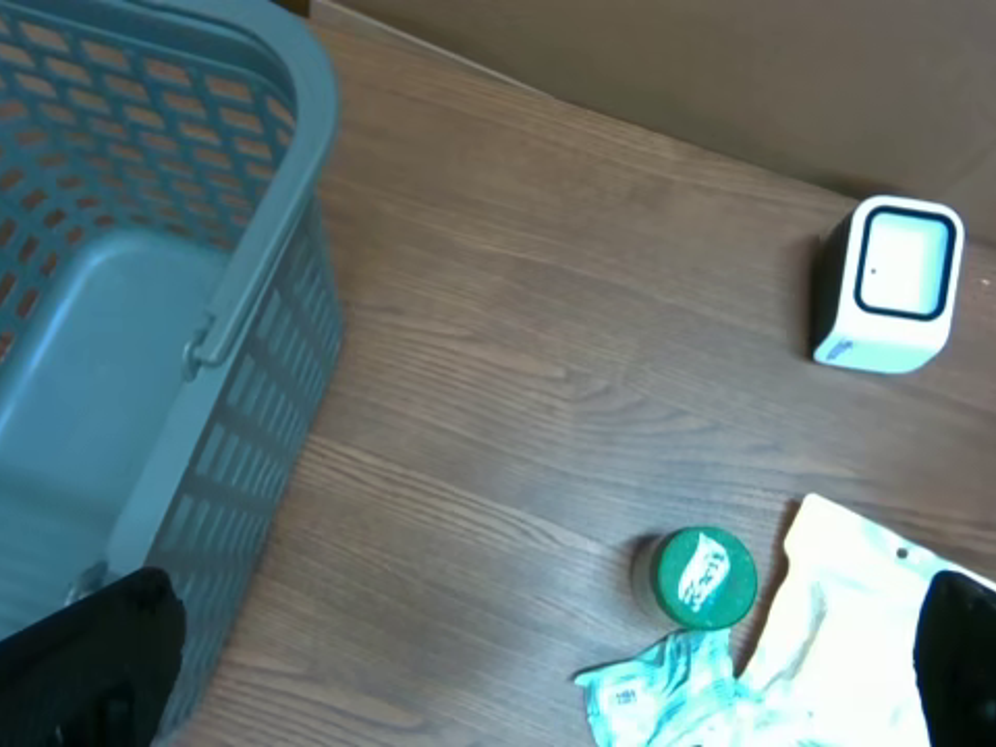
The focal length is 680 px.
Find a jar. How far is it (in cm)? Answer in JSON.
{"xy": [694, 569], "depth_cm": 43.4}
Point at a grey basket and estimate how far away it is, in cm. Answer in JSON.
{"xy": [98, 328], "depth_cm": 53.1}
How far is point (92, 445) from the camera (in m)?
0.505
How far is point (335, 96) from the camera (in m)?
0.299
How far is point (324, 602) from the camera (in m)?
0.498
